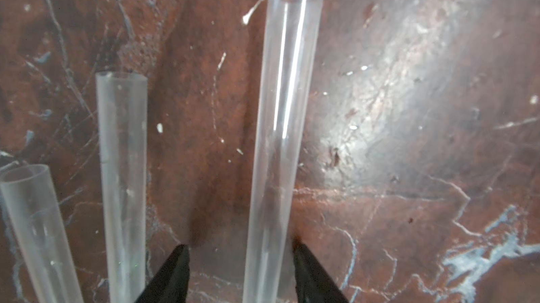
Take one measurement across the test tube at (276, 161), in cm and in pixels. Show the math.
True size ≈ 1.6 cm
Opposite edges: (254, 158), (297, 164)
Size in pixels = √((297 - 254)² + (164 - 158)²) = 43 px
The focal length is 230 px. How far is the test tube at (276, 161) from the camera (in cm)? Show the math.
Distance = focal length × true size / size in pixels = 230 × 1.6 / 43 = 8.6 cm
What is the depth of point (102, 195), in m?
0.10
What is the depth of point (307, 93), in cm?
7.9
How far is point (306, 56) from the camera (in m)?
0.07
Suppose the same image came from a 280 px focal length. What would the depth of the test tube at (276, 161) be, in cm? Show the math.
Distance = focal length × true size / size in pixels = 280 × 1.6 / 43 = 10.4 cm
